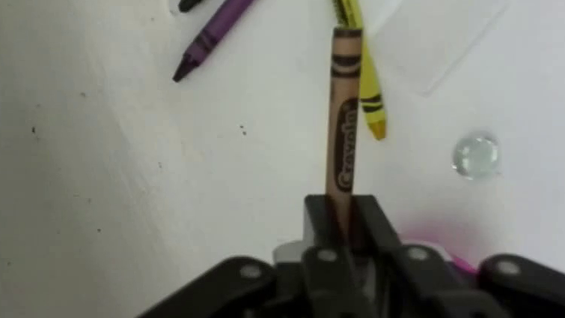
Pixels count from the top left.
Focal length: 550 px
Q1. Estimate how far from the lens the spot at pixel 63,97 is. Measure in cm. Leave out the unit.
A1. 21.4

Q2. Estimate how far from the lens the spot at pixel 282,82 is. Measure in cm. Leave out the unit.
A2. 22.3

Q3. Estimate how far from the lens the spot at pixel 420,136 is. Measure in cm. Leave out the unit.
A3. 23.9

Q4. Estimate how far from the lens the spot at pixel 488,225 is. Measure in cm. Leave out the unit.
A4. 26.0

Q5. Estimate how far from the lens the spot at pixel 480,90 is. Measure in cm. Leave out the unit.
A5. 23.6

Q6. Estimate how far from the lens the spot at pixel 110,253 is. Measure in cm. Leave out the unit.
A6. 24.0

